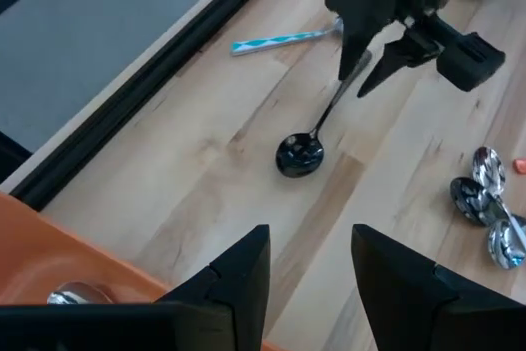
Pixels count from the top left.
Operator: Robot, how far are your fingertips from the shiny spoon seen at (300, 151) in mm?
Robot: 204 mm
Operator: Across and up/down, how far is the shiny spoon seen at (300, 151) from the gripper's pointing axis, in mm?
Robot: right by 6 mm, down by 21 mm
